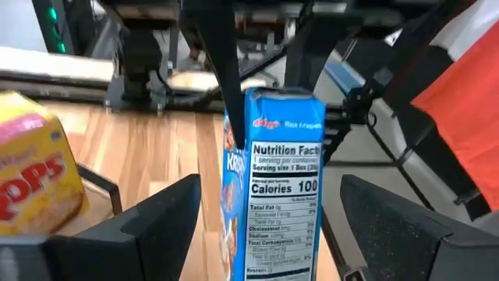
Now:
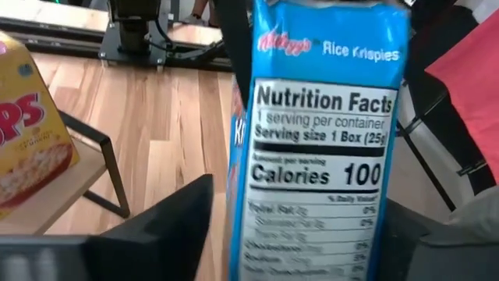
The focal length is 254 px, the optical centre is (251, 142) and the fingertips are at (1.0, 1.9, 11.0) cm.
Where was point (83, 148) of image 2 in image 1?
[92, 196]
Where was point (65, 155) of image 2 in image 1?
[77, 204]
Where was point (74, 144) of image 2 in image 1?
[86, 193]
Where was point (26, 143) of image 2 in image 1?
[47, 194]
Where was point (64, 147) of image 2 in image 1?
[77, 196]
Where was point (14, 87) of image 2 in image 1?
[45, 150]
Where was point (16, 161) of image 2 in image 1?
[37, 211]
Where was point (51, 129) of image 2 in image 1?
[68, 181]
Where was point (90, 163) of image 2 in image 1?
[98, 209]
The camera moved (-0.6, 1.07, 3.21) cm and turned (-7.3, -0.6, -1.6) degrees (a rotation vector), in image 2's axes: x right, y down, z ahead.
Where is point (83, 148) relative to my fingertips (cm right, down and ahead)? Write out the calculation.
In image 1: (92, 196)
Lens distortion: small
Corrected for the turn = (92, 196) rotated by (7.3, 0.6, 1.6) degrees = (97, 158)
Parallax in x = 97 - 83 = 14 px
Pixels from centre = 97 - 251 = -154 px
Depth = (focal length × move right - pixels from centre × move ahead) / parallax = (254 × (-0.6) - (-154) × 3.21) / 14 = (-152.4 - (-494.34)) / 14 = 341.94 / 14 = 24.4 cm
Right of the camera ≈ -16.3 cm
Down from the camera ≈ 0.6 cm
Offset = (right, down, depth) - fingertips = (-16.3, 0.6, 24.4) - (1.0, 1.9, 11.0) = (-17.3, -1.3, 13.4) cm
Is that point where the fingertips would close? no
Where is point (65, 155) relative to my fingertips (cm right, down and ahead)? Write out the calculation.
In image 1: (77, 204)
Lens distortion: small
Corrected for the turn = (77, 204) rotated by (7.3, 0.6, 1.6) degrees = (83, 166)
Parallax in x = 83 - 65 = 18 px
Pixels from centre = 83 - 251 = -168 px
Depth = (focal length × move right - pixels from centre × move ahead) / parallax = (254 × (-0.6) - (-168) × 3.21) / 18 = (-152.4 - (-539.28)) / 18 = 386.88 / 18 = 21.5 cm
Right of the camera ≈ -15.9 cm
Down from the camera ≈ 1.1 cm
Offset = (right, down, depth) - fingertips = (-15.9, 1.1, 21.5) - (1.0, 1.9, 11.0) = (-16.9, -0.8, 10.5) cm
Is that point where the fingertips would close? no
